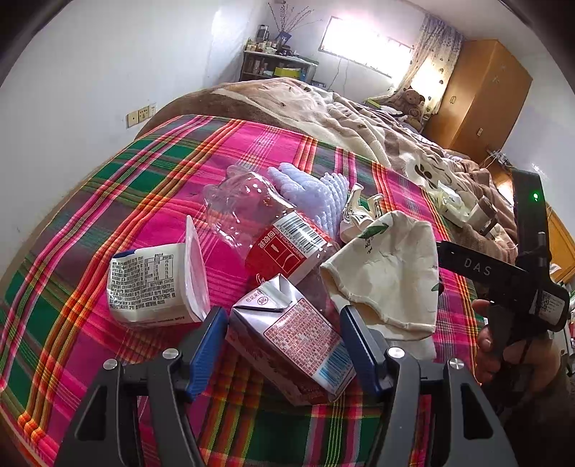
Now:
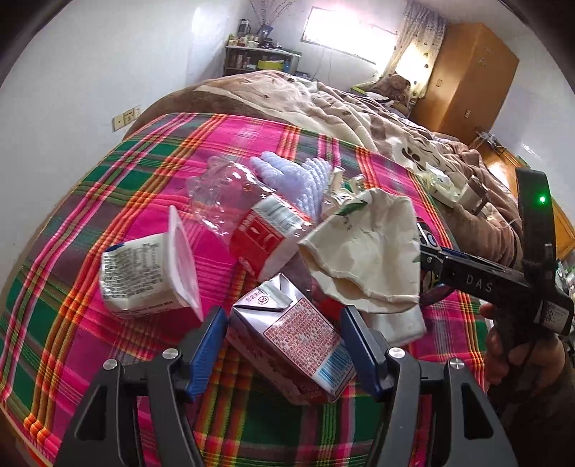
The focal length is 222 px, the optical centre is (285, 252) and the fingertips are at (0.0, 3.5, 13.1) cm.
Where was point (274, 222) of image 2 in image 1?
[296, 241]
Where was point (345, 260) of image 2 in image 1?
[364, 284]
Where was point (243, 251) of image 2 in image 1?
[261, 268]
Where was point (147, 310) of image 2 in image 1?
[156, 323]
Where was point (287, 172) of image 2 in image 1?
[308, 188]
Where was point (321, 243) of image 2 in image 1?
[342, 266]
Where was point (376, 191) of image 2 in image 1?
[398, 214]
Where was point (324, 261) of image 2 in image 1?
[344, 284]
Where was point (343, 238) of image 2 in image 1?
[363, 261]
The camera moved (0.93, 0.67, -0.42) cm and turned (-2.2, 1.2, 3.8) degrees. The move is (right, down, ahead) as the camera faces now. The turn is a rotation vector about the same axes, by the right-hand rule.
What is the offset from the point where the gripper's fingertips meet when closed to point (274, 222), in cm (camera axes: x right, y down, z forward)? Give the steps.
Same point in image 1: (296, 241)
Lens distortion: small
Without the rotation = (296, 241) rotated by (2.2, -1.2, -3.8) degrees = (290, 232)
Parallax in x = 290 - 274 = 16 px
Pixels from centre = 290 - 285 = 5 px
Depth = (focal length × move right - pixels from centre × move ahead) / parallax = (222 × 0.93 - 5 × (-0.42)) / 16 = (206.46 - (-2.1)) / 16 = 208.56 / 16 = 13.0 cm
Right of the camera = (x - centre x) × depth / focal length = (274 - 285) × 13.0 / 222 = -0.6 cm
Down from the camera = (y - centre y) × depth / focal length = (222 - 252) × 13.0 / 222 = -1.8 cm
From the fingertips = (right, down, depth) - fingertips = (-0.6, -1.8, 13.0) - (0.0, 3.5, 13.1) = (-0.6, -5.3, -0.1) cm
Is that point where the fingertips would close? no
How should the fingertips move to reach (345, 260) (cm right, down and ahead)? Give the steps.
Same point in image 1: (364, 284)
Lens distortion: too large to triangulate
Estimated depth ≈ 13.4 cm
Right of the camera ≈ 3.8 cm
Down from the camera ≈ 0.5 cm
From the fingertips = (right, down, depth) - fingertips = (3.8, 0.5, 13.4) - (0.0, 3.5, 13.1) = (3.8, -3.0, 0.3) cm
Is that point where the fingertips would close? no
